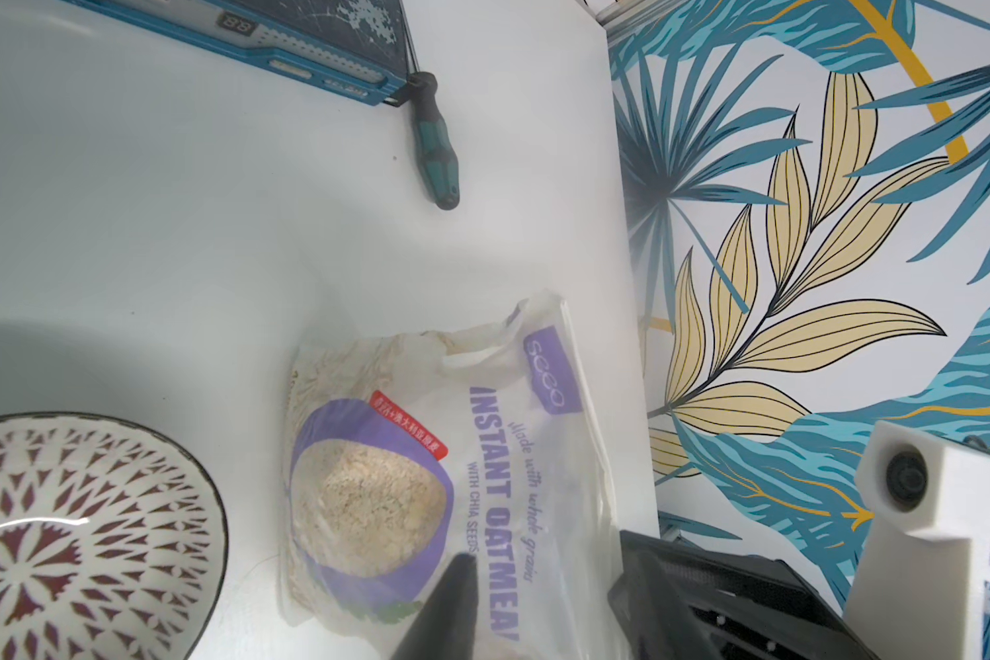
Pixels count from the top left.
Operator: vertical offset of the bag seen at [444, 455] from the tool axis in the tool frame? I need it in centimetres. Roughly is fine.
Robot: 3 centimetres down
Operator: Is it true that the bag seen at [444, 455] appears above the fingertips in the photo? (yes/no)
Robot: Yes
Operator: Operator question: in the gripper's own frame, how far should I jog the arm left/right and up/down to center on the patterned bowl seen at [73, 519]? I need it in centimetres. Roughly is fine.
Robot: 20 centimetres left; 7 centimetres down
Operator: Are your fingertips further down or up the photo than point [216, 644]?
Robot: Up
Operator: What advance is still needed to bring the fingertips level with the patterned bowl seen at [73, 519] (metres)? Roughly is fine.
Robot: 0.07 metres
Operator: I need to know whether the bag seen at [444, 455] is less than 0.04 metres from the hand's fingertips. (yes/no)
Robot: No
